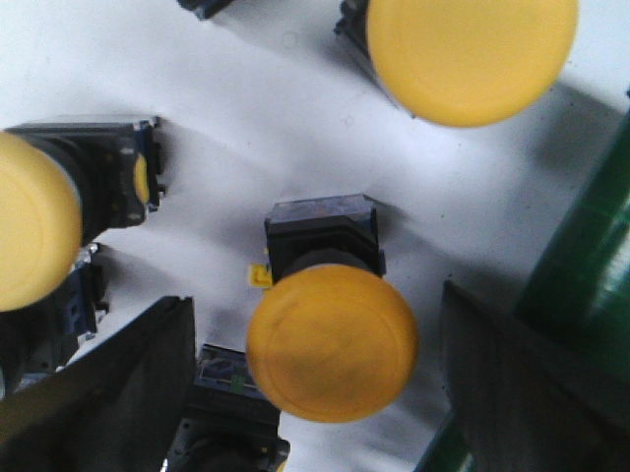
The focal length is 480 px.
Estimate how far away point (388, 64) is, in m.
0.091
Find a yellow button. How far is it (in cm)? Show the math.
Location: (333, 333)
Endpoints: (247, 343), (417, 343)
Size in pixels = 417 - 247 = 170 px
Real size: about 3.7 cm
Depth = focal length * real size / size in pixels = 480 * 3.7 / 170 = 10.4 cm
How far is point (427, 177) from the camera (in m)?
0.173
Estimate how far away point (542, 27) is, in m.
0.089
